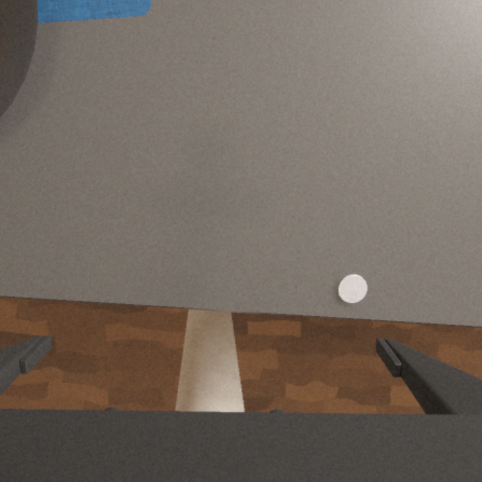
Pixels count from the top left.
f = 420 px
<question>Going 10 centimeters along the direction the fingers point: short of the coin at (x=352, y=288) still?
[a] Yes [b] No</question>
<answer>[a]</answer>
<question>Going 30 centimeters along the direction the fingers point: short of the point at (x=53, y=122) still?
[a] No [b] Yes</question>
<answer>[a]</answer>
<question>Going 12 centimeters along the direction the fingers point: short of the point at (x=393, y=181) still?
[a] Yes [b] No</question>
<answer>[a]</answer>
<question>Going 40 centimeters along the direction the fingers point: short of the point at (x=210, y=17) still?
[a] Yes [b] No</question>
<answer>[b]</answer>
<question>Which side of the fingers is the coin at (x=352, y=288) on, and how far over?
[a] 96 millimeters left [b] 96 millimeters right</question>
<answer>[b]</answer>
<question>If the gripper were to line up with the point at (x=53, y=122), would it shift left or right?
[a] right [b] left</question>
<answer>[b]</answer>
